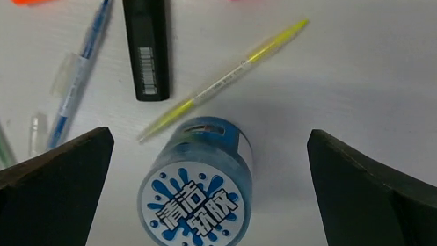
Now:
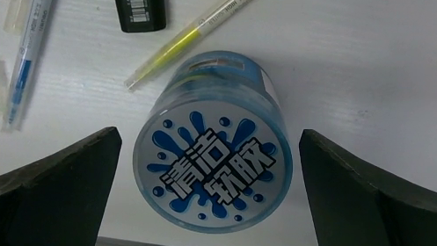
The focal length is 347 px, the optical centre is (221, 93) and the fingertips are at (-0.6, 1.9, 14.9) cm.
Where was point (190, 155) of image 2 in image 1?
[177, 199]
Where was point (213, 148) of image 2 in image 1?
[194, 194]
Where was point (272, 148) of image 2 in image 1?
[235, 196]
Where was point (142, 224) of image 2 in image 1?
out of view
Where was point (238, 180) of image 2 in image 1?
[211, 218]
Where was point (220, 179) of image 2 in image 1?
[198, 217]
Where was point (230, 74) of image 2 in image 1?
[211, 140]
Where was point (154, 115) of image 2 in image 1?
[154, 168]
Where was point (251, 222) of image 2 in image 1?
out of view
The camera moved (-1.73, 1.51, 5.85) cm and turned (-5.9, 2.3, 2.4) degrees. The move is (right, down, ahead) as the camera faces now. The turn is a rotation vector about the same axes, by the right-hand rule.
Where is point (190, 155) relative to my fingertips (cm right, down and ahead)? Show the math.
In image 1: (177, 199)
Lens distortion: small
Without the rotation = (177, 199) rotated by (5.9, -2.3, -2.4) degrees = (168, 163)
Shift in x = 168 - 190 = -22 px
Pixels from centre = 168 - 221 = -53 px
Depth = (focal length * move right - pixels from centre * move ahead) / shift = (347 * (-1.73) - (-53) * 5.85) / (-22) = (-600.31 - (-310.05)) / (-22) = -290.26 / (-22) = 13.2 cm
Right of the camera = (x - centre x) * depth / focal length = (190 - 221) * 13.2 / 347 = -1.2 cm
Down from the camera = (y - centre y) * depth / focal length = (155 - 93) * 13.2 / 347 = 2.4 cm
From the fingertips = (right, down, depth) - fingertips = (-1.2, 2.4, 13.2) - (-0.6, 1.9, 14.9) = (-0.6, 0.5, -1.7) cm
Is that point where the fingertips would close? yes
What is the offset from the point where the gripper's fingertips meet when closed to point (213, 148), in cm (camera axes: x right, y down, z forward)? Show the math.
In image 1: (194, 194)
Lens distortion: small
Without the rotation = (194, 194) rotated by (5.9, -2.3, -2.4) degrees = (184, 158)
Shift in x = 184 - 213 = -29 px
Pixels from centre = 184 - 221 = -37 px
Depth = (focal length * move right - pixels from centre * move ahead) / shift = (347 * (-1.73) - (-37) * 5.85) / (-29) = (-600.31 - (-216.45)) / (-29) = -383.86 / (-29) = 13.2 cm
Right of the camera = (x - centre x) * depth / focal length = (213 - 221) * 13.2 / 347 = -0.3 cm
Down from the camera = (y - centre y) * depth / focal length = (148 - 93) * 13.2 / 347 = 2.1 cm
From the fingertips = (right, down, depth) - fingertips = (-0.3, 2.1, 13.2) - (-0.6, 1.9, 14.9) = (0.3, 0.2, -1.7) cm
Is that point where the fingertips would close? maybe
